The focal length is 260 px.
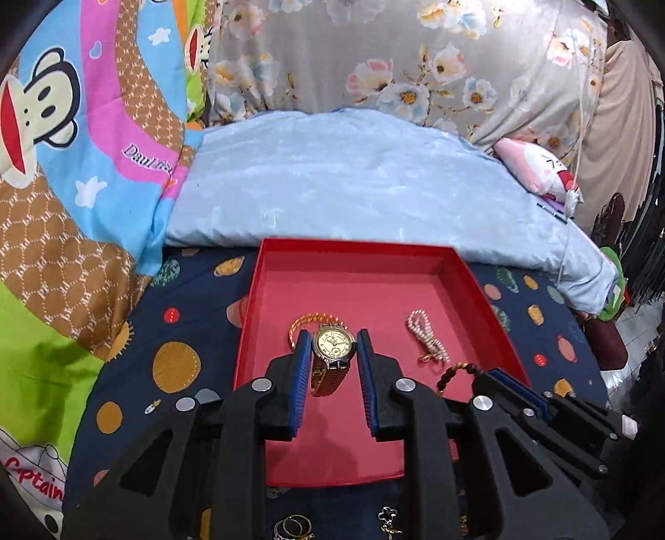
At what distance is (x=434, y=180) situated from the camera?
54.7 cm

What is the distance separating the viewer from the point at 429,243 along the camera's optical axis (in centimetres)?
33.2

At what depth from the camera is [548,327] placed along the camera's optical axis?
0.278 m

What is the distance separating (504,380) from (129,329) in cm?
34.9

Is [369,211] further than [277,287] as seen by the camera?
Yes

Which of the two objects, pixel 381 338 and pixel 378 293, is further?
pixel 378 293

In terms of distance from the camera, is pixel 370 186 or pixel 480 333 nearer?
pixel 480 333

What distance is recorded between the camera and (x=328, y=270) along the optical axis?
309 mm

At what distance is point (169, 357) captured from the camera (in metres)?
0.201

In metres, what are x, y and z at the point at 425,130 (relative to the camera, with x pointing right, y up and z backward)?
(0.387, 0.584, -0.903)

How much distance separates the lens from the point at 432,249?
1.001 feet

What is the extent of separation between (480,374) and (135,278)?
36.6 cm

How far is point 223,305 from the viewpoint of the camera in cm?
25.7

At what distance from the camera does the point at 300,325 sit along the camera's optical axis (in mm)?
250

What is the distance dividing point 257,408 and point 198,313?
0.219 m

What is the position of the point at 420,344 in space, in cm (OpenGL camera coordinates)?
(9.1, -7.8, -24.7)

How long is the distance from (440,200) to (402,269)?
229 mm
